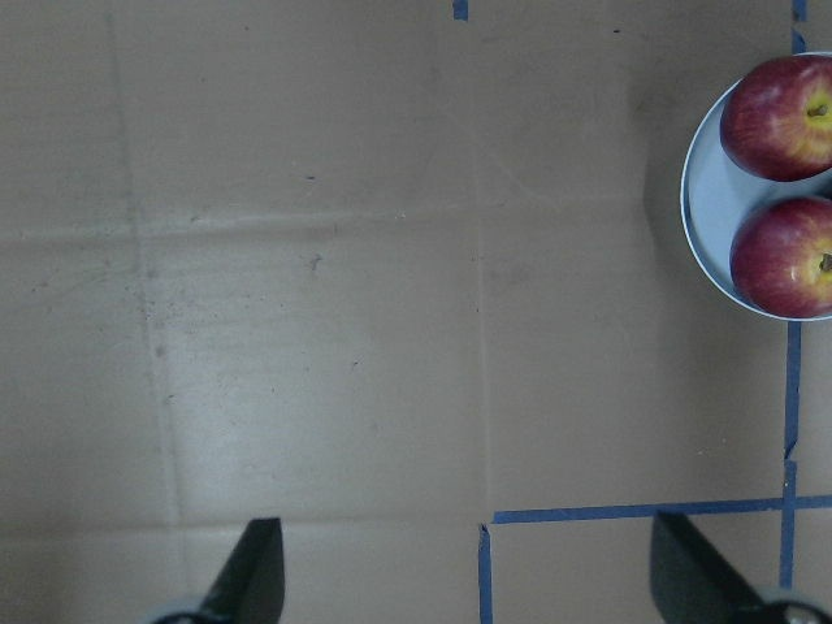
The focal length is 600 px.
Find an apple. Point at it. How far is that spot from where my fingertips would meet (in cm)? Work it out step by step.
Where the fingertips would meet: at (463, 531), depth ≈ 16.0 cm
Apple: at (775, 124), depth ≈ 36.3 cm
Forward = object depth − fingertip depth = 36.3 − 16.0 = 20.3 cm
Right of the fingertips ≈ 20.4 cm
Down from the fingertips ≈ -17.3 cm
Total distance = √(forward² + right² + down²) = √(20.3² + 20.4² + (-17.3)²) = 33.6 cm
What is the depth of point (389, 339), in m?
0.457
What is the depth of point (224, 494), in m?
0.473
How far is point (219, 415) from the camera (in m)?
0.465
